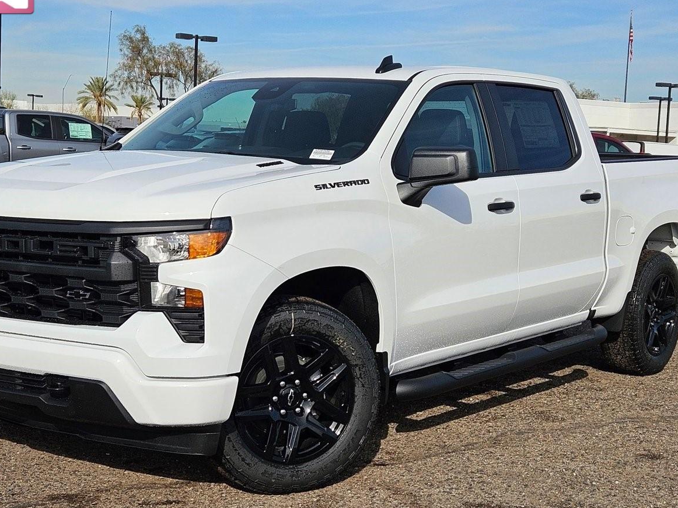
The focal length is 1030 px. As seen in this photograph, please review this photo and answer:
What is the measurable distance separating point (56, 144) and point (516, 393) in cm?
1470

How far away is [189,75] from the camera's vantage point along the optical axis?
65.3 meters

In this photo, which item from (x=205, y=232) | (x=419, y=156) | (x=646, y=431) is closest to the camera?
(x=205, y=232)

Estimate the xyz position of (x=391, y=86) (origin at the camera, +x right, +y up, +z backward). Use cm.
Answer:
(27, 87, -538)

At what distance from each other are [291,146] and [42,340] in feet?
5.60

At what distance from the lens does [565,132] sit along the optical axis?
6.35 metres

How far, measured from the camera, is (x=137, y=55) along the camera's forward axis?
66.9 m

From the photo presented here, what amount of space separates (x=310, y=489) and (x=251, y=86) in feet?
8.03

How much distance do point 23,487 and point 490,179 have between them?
2.81m

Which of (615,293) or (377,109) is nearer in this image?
(377,109)

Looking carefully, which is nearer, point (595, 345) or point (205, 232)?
point (205, 232)

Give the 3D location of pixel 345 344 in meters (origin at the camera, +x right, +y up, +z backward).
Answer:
(0.03, -0.40, -4.52)

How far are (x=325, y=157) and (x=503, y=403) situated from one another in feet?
7.11

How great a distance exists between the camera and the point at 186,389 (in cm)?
399

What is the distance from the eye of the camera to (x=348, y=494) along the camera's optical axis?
4.56 m

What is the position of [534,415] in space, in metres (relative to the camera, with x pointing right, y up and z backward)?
(1.14, -0.94, -6.03)

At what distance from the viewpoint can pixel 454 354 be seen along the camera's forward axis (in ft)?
17.7

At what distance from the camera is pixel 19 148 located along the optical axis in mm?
18676

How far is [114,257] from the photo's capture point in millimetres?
3971

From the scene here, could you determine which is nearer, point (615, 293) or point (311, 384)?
point (311, 384)

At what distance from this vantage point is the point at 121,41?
2657 inches

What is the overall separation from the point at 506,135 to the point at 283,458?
7.83ft

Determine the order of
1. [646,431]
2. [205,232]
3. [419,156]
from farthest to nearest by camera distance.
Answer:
[646,431] > [419,156] > [205,232]
